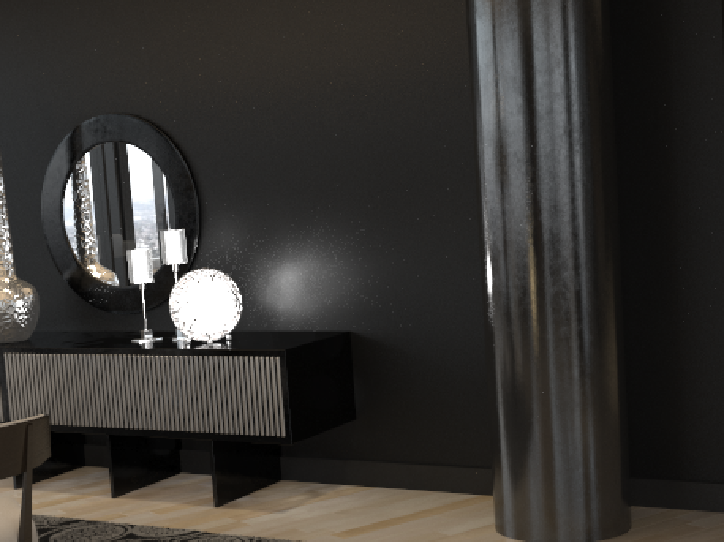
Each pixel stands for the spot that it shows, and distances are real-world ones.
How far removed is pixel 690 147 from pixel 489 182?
887 millimetres

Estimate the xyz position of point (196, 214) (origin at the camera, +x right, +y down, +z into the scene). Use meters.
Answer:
(-0.85, -0.29, 7.13)

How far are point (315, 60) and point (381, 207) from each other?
0.78 metres

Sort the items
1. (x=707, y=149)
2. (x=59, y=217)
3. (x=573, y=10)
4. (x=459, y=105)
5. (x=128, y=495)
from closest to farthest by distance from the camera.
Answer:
(x=573, y=10)
(x=707, y=149)
(x=459, y=105)
(x=128, y=495)
(x=59, y=217)

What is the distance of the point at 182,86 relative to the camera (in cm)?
713

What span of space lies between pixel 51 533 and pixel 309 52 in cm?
257

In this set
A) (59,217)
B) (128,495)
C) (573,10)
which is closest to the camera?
(573,10)

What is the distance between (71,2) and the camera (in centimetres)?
742

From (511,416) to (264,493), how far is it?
5.28 ft

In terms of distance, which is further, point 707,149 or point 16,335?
point 16,335

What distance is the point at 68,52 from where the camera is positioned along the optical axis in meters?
7.46

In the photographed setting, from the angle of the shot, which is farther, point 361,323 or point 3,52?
point 3,52

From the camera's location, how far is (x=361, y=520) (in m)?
6.18

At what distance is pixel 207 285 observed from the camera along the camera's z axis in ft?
21.5

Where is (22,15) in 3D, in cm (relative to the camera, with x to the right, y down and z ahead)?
(-186, -141, 759)

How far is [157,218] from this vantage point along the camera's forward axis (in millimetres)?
7271

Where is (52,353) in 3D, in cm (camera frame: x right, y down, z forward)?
(-157, 41, 696)

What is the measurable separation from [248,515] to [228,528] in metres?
0.22

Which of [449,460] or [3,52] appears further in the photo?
[3,52]

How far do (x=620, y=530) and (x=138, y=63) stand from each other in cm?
341

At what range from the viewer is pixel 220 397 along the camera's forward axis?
648 centimetres

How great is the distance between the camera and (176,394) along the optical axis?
21.7ft

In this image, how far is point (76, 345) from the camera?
6.99 m
